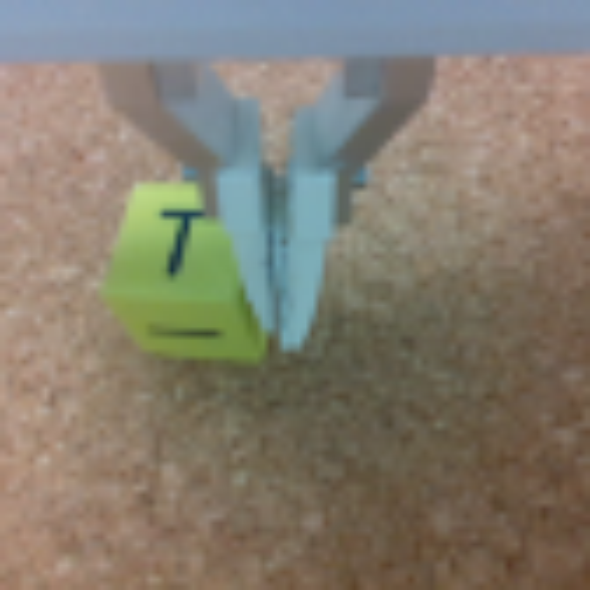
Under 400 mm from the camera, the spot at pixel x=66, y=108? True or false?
true
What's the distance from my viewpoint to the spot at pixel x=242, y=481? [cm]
About 18.4 cm.
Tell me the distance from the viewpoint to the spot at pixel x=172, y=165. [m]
The depth is 0.242 m.
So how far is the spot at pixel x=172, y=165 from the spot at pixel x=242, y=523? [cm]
approx 12.0 cm
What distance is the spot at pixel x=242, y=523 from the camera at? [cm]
Estimated at 17.9 cm.
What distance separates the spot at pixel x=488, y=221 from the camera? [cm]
I'd estimate 21.4 cm.
